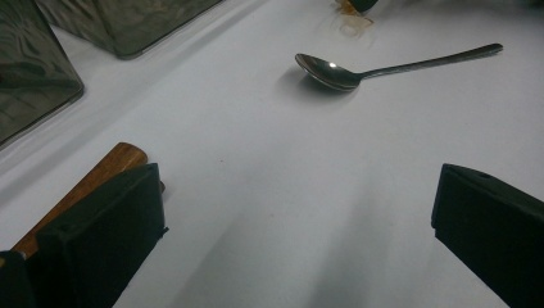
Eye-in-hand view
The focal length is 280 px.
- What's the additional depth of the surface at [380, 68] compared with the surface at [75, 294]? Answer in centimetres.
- 14.8 centimetres
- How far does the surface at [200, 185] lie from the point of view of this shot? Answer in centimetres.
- 13.9 centimetres
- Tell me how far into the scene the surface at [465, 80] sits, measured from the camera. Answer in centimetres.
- 20.5 centimetres
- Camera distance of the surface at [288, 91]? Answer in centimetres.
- 18.4 centimetres
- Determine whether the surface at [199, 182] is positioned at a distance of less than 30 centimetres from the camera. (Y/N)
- Y
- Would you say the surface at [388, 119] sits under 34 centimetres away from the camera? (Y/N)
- Y
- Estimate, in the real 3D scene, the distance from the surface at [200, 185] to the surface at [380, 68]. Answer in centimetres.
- 15.2 centimetres
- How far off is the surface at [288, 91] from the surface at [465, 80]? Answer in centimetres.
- 13.5 centimetres
